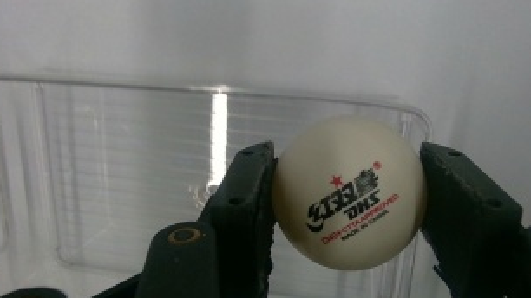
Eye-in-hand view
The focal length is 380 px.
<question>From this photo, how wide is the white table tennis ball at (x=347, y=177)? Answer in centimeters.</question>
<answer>Close to 3.6 cm.</answer>
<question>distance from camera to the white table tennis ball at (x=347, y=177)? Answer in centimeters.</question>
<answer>The white table tennis ball at (x=347, y=177) sits about 8.3 cm away.</answer>
